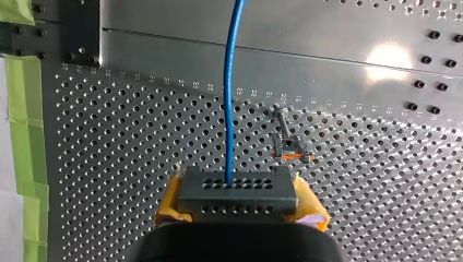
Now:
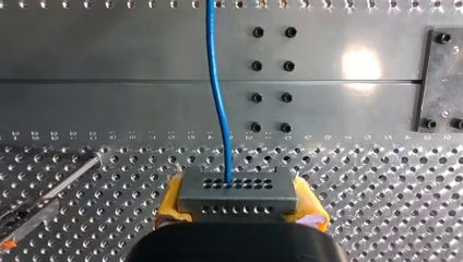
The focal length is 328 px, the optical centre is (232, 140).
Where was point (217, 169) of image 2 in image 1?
[372, 136]
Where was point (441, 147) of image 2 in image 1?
out of view
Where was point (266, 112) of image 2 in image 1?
[423, 97]
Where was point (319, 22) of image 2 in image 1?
out of view
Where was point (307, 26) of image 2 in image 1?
out of view
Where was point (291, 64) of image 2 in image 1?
[451, 62]
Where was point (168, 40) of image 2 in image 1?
[363, 31]
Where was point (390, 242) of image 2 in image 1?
out of view
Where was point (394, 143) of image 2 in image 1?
out of view
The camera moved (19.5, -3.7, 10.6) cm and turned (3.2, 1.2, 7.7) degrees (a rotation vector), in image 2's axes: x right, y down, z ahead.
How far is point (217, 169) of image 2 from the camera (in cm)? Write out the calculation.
In image 1: (372, 136)
Lens distortion: small
Corrected for the turn = (372, 136) rotated by (-3.2, -1.2, -7.7) degrees = (363, 136)
Shift in x = 363 - 217 = 146 px
Pixels from centre = 363 - 232 = 131 px
Depth = (focal length * move right - pixels from centre * move ahead) / shift = (328 * 19.5 - 131 * 10.6) / 146 = (6396 - 1388.6) / 146 = 5007.4 / 146 = 34.3 cm
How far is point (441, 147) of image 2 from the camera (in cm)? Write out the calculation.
In image 1: out of view, so can't triangulate
Depth ≈ 33.7 cm
